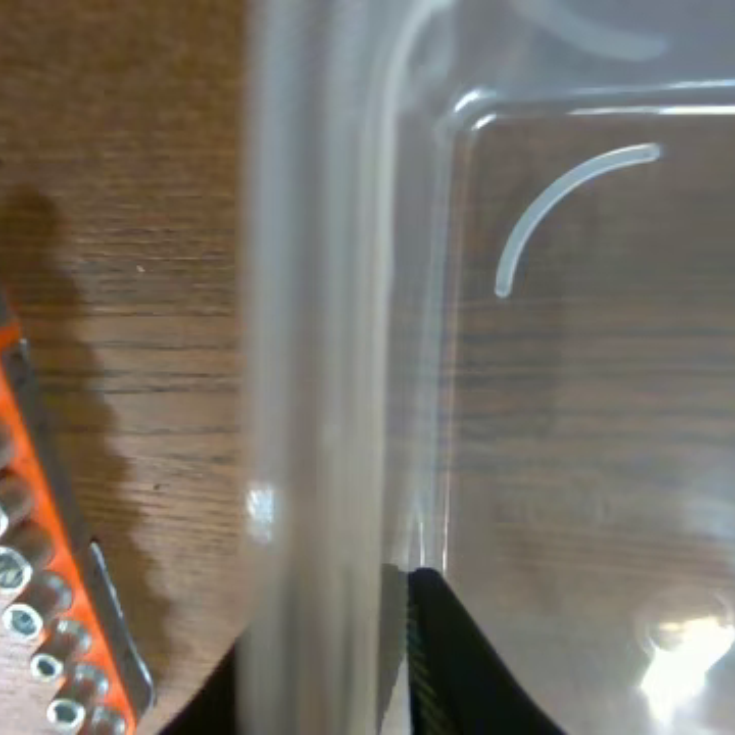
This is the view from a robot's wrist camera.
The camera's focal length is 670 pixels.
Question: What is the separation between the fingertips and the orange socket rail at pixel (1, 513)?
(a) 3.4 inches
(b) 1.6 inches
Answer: (a)

